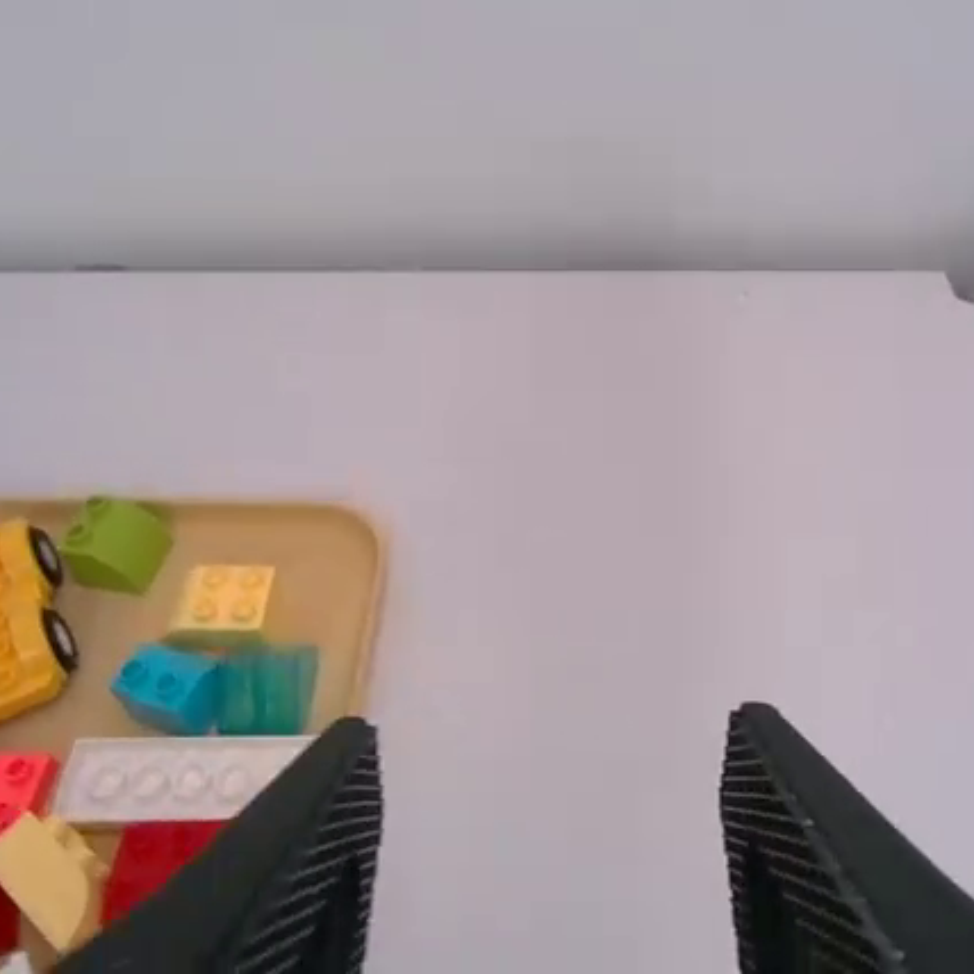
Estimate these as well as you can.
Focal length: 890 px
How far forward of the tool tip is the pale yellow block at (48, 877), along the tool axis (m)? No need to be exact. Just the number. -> 0.12
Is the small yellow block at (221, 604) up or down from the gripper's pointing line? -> down
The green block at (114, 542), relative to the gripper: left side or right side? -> left
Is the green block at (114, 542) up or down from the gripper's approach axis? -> down
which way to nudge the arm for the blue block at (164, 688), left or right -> left
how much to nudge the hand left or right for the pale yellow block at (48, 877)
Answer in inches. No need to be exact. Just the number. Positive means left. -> 6
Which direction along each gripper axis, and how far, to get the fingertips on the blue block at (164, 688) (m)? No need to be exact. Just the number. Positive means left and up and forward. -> [0.15, -0.16, 0.19]
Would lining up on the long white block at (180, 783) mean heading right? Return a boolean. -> false
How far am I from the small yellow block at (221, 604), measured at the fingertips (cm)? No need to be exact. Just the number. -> 31
